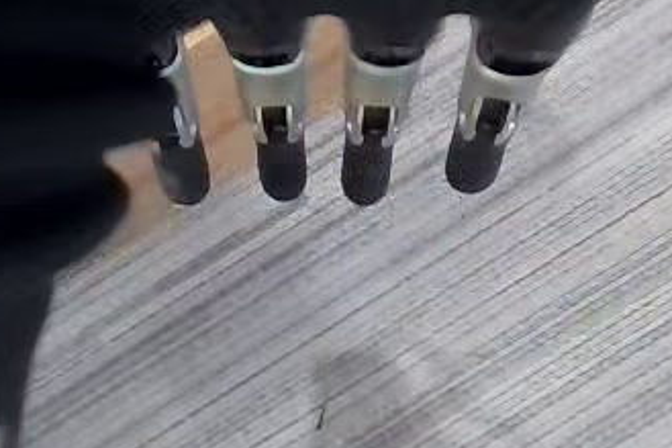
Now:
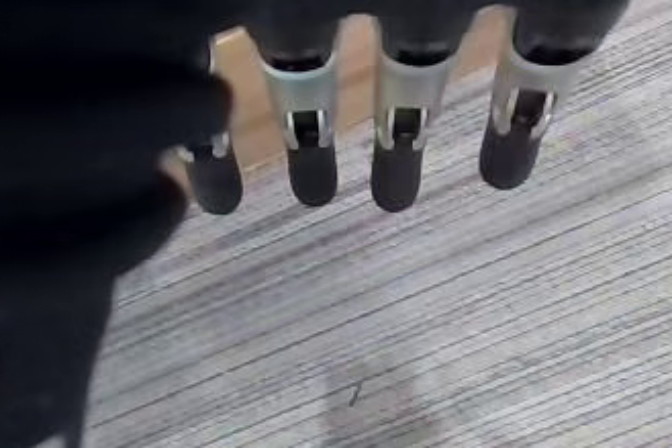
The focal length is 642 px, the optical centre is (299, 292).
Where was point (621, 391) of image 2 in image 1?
[577, 368]
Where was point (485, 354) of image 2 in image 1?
[441, 354]
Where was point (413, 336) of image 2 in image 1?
[369, 348]
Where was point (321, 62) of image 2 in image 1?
moved
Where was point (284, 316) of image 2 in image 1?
[237, 350]
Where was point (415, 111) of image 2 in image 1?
moved
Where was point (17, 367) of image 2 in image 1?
on the gripper
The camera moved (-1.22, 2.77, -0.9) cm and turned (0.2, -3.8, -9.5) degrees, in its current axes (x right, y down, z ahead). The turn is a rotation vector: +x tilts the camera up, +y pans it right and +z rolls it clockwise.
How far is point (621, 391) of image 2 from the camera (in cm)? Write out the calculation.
In image 1: (577, 368)
Lens distortion: small
Corrected for the turn = (577, 368) rotated by (-0.2, 3.8, 9.5) degrees = (612, 423)
Shift in y = 423 − 391 = 32 px
Pixels from centre = 423 − 292 = 131 px
Depth = (focal length × move down − pixels from centre × move ahead) / shift = (642 × 2.77 − 131 × (-0.9)) / 32 = (1778.34 − (-117.9)) / 32 = 1896.24 / 32 = 59.3 cm
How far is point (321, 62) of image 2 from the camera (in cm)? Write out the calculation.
In image 1: it moved, so can't triangulate
Depth by eye ≈ 15.3 cm
